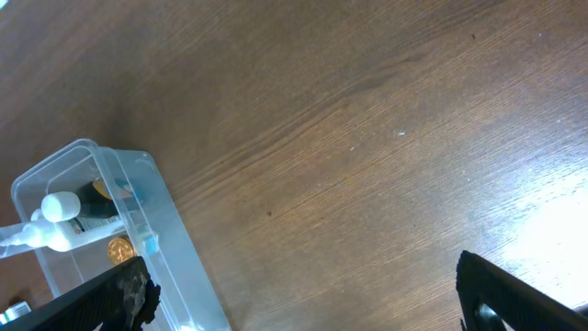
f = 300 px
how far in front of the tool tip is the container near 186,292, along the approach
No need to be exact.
18 centimeters
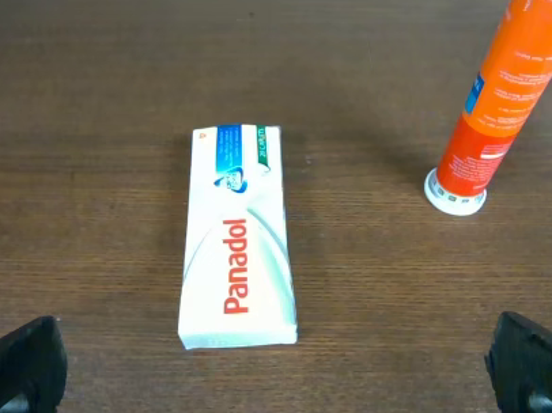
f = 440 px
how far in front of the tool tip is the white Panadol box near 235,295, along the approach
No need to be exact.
8 centimeters
